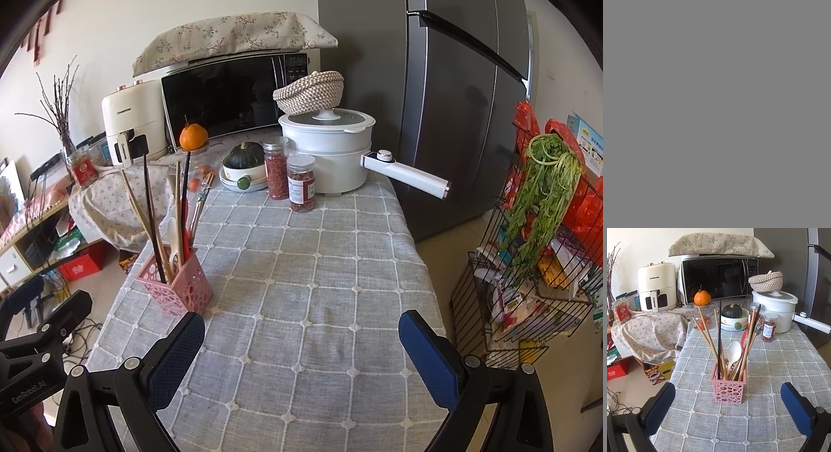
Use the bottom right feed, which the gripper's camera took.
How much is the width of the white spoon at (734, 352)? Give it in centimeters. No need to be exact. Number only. 3
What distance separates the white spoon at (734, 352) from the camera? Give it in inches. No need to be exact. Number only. 12
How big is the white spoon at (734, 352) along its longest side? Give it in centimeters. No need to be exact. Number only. 7
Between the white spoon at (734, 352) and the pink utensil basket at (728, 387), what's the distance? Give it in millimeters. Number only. 83
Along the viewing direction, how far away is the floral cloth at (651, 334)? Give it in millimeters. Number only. 606
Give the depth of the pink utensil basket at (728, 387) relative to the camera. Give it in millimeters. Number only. 271
